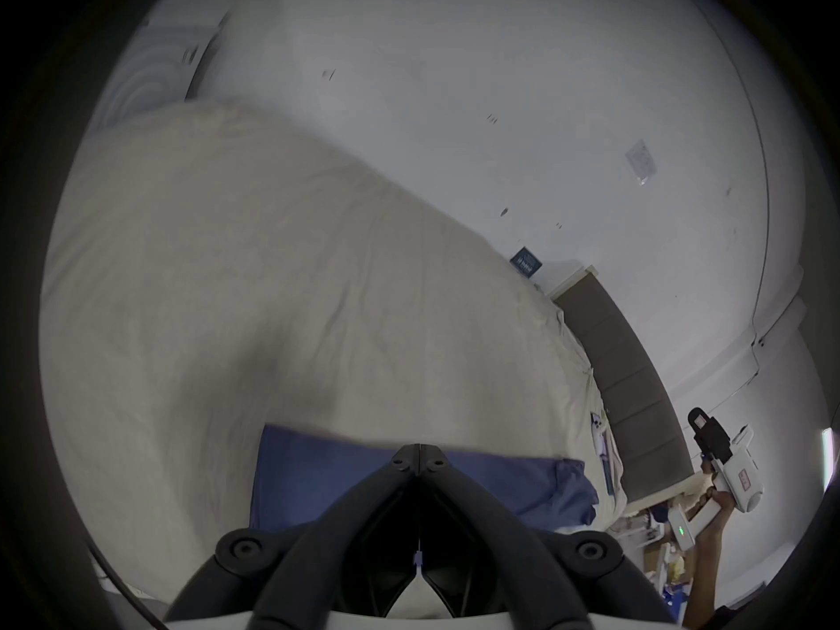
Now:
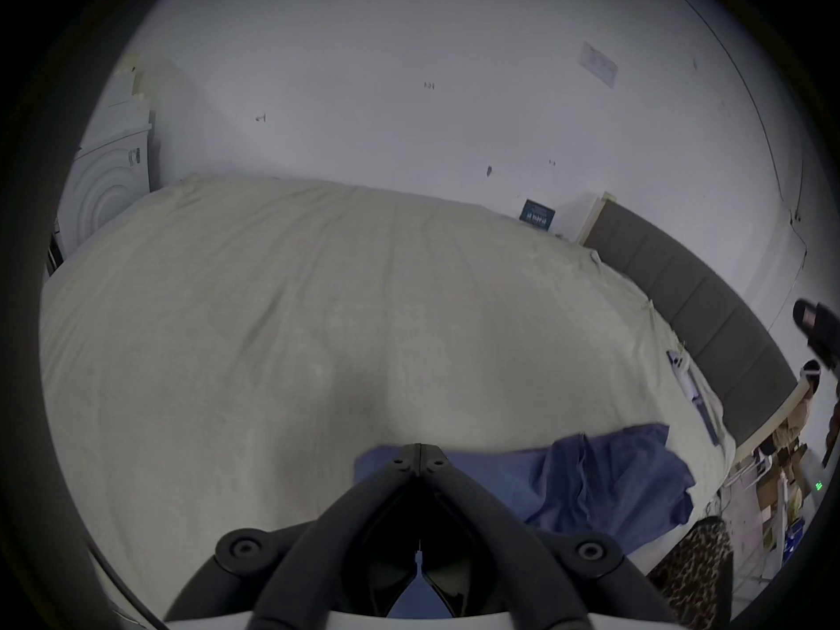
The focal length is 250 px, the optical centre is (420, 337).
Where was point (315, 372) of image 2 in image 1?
[378, 371]
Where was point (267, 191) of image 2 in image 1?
[313, 153]
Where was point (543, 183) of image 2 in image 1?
[542, 240]
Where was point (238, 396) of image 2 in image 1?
[320, 380]
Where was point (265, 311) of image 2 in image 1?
[334, 304]
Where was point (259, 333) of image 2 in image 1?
[332, 325]
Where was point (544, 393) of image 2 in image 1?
[506, 420]
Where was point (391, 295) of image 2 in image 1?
[424, 318]
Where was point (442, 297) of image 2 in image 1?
[455, 329]
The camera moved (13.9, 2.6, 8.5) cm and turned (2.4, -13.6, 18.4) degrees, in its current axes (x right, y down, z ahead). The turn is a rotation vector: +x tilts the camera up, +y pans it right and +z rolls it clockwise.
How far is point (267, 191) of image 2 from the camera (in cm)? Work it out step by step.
In image 1: (313, 153)
Lens distortion: too large to triangulate
Depth ~ 58.2 cm
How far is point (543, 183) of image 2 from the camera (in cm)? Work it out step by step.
In image 1: (542, 240)
Lens distortion: too large to triangulate
Depth ~ 92.3 cm
